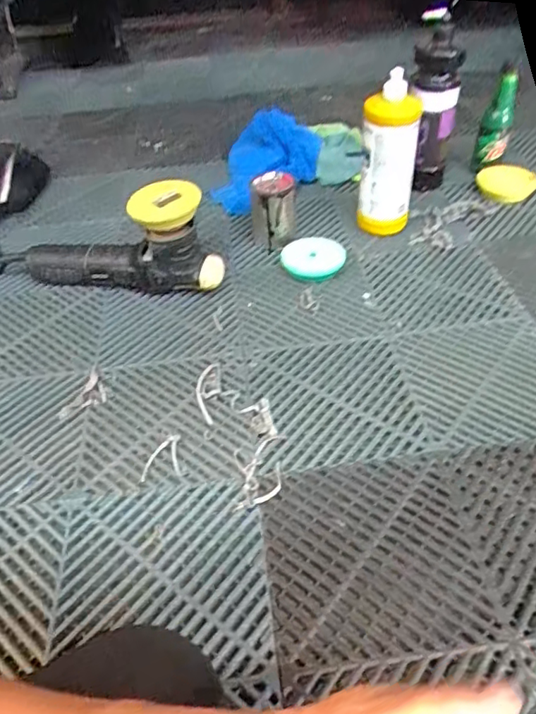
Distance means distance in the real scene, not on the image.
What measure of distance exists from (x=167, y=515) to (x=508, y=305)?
0.543m

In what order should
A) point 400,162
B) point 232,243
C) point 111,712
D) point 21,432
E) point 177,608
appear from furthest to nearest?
point 232,243 → point 400,162 → point 21,432 → point 177,608 → point 111,712

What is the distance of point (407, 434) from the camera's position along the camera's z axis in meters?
0.638

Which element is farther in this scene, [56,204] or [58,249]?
[56,204]

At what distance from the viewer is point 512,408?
2.170ft

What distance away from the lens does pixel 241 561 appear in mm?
542

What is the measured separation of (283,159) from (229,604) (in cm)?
84.9

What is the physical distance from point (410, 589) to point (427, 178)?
76.1cm

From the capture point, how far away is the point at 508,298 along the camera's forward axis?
79.7 centimetres

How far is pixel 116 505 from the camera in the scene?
592 mm

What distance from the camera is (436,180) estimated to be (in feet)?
3.389

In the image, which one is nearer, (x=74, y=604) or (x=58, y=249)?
(x=74, y=604)

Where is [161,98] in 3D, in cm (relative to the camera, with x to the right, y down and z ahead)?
(-28.8, -70.3, 151.6)

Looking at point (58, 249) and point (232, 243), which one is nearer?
point (58, 249)

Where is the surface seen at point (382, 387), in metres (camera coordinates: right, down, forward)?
(0.144, 0.038, 0.700)

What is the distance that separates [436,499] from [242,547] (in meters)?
0.204

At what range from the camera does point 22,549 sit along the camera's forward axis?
561 mm

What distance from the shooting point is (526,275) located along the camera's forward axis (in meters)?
0.832

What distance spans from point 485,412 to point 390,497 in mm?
171

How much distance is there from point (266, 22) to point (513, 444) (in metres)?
1.516

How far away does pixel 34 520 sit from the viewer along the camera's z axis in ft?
1.918

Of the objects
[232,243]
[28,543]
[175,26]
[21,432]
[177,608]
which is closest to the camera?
[177,608]

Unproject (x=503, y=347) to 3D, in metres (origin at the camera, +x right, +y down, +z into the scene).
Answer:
(0.308, -0.012, 0.732)
